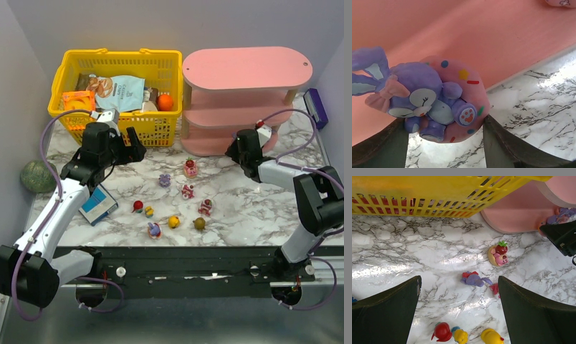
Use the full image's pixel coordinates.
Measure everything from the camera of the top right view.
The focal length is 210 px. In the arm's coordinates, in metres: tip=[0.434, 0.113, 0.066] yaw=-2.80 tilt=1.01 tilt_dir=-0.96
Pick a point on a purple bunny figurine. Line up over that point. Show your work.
Purple bunny figurine: at (424, 98)
Going straight down, the gripper lands at: (446, 120)
Gap right in the image ≈ 0.005 m, after correcting for the viewing angle (in raw pixels, the point is left of the landing spot)
Gap up in the image ≈ 0.014 m
Image right, in the arm's axes = (cos(yaw), sin(yaw)) = (cos(-2.80), sin(-2.80)) = (-0.942, -0.335)
Image up, in the arm's axes = (-sin(yaw), cos(yaw)) = (0.335, -0.942)
Move = gap right × image right + gap up × image up = 0.005 × (-0.942, -0.335) + 0.014 × (0.335, -0.942) = (0.000, -0.015) m
New position = tip + move = (0.434, 0.113) + (0.000, -0.015) = (0.434, 0.098) m
Length of the move = √(0.000² + (-0.015)²) = 0.015 m
Lined up already (within 0.02 m)? 0.015 < 0.02, so yes
